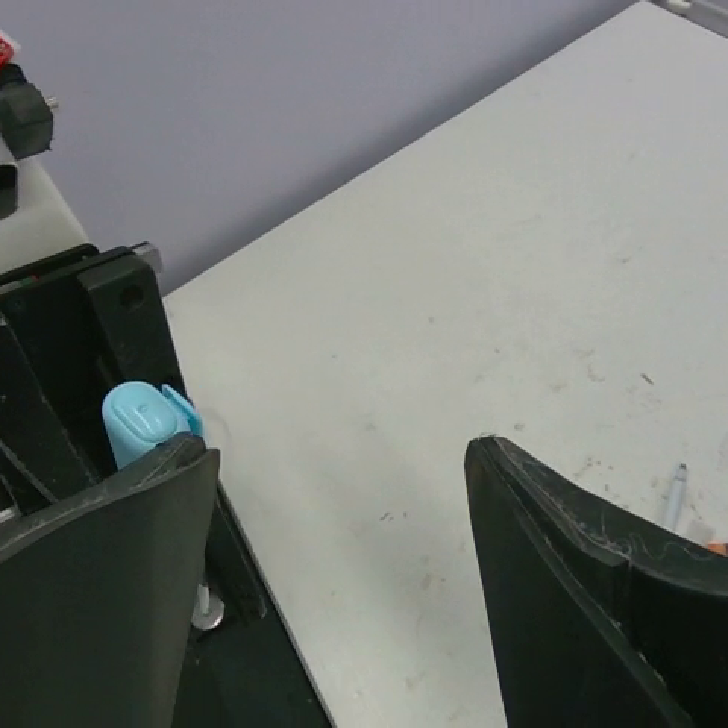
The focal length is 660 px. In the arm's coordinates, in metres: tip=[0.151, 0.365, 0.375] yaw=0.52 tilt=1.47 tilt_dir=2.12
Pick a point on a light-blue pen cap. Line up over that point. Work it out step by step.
Light-blue pen cap: at (149, 413)
Where the gripper would land: (502, 684)
Gap right in the picture: about -0.042 m
Gap up in the picture: about 0.008 m
Picture right, in the arm's axes = (cos(yaw), sin(yaw)) = (cos(0.52), sin(0.52)) = (0.868, 0.497)
Picture up, in the arm's axes = (-sin(yaw), cos(yaw)) = (-0.497, 0.868)
Move = gap right * picture right + gap up * picture up = -0.042 * (0.868, 0.497) + 0.008 * (-0.497, 0.868) = (-0.040, -0.014) m
New position = tip + move = (0.151, 0.365) + (-0.040, -0.014) = (0.111, 0.351) m
Length of the move = sqrt((-0.040)^2 + (-0.014)^2) = 0.042 m
Lined up already (within 0.02 m)? 0.042 >= 0.02, so no
